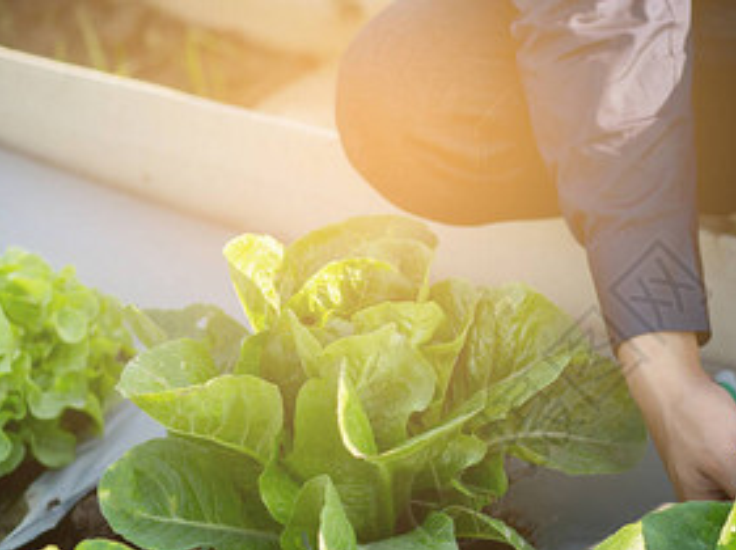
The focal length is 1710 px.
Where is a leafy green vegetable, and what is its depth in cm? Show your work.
Position in the image: (357, 417)
Edges: (106, 475), (619, 375)
Span in the image = sqrt((619 - 106)**2 + (475 - 375)**2) = 523 px
True span ~ 30.0 cm
Distance = focal length * true span / span in the image = 1710 * 30.0 / 523 = 98.1 cm
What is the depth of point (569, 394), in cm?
103.7
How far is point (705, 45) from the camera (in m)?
1.171
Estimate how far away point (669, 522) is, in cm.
87.9
